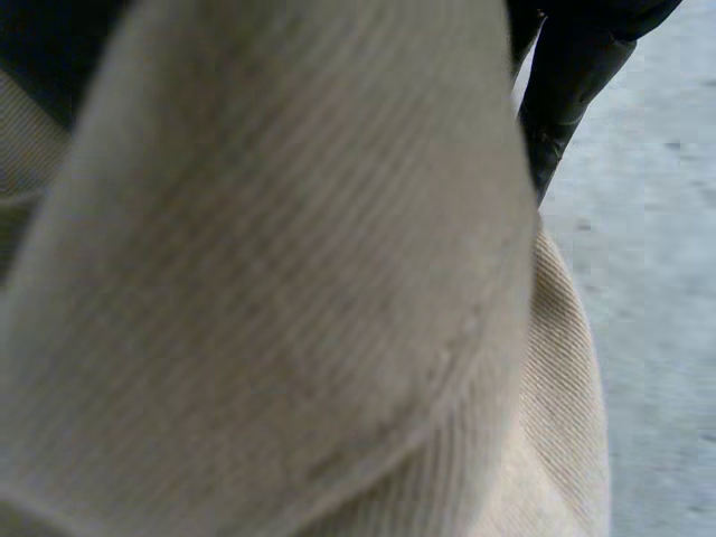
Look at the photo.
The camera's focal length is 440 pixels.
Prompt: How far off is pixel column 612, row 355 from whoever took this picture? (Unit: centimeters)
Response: 48.2cm.

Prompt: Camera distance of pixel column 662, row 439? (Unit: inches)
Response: 17.9in.

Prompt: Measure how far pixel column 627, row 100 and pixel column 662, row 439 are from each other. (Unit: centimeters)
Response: 43.8cm.

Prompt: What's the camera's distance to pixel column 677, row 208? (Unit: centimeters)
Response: 54.6cm.

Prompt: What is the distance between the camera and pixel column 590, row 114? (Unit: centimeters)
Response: 59.3cm.

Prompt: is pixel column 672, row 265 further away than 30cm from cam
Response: Yes.

